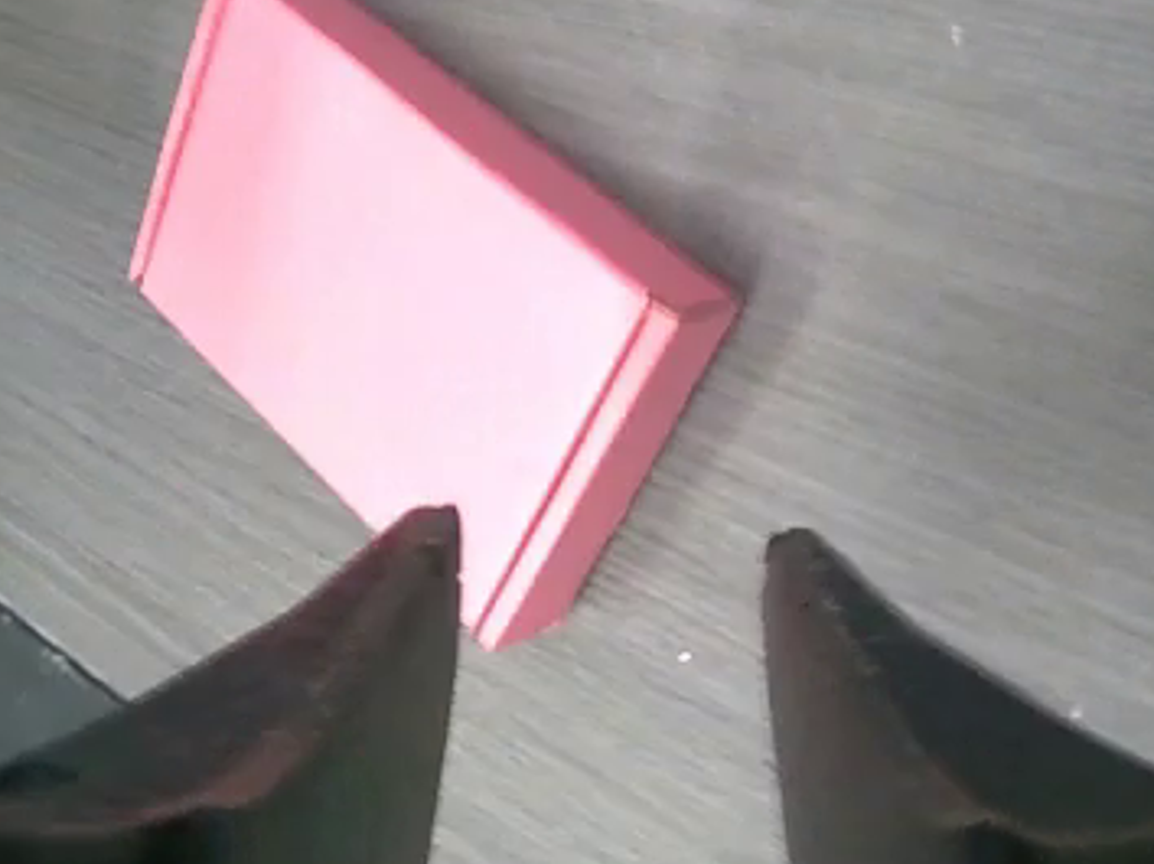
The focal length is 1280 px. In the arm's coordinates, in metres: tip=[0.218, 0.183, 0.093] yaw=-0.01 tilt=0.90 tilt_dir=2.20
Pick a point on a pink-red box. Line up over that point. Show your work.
Pink-red box: at (441, 311)
Going straight down, the gripper lands at: (910, 422)
Error right in the picture ~ -0.082 m
Error up in the picture ~ 0.015 m
Picture right, in the arm's axes = (cos(yaw), sin(yaw)) = (cos(-0.01), sin(-0.01)) = (1.000, -0.010)
Picture up, in the arm's axes = (-sin(yaw), cos(yaw)) = (0.010, 1.000)
Move = error right * picture right + error up * picture up = -0.082 * (1.000, -0.010) + 0.015 * (0.010, 1.000) = (-0.082, 0.016) m
Target = tip + move = (0.218, 0.183) + (-0.082, 0.016) = (0.136, 0.199) m
Distance to move = sqrt((-0.082)**2 + 0.016**2) = 0.084 m
Lined up before moving (within 0.02 m)? 0.084 >= 0.02, so no
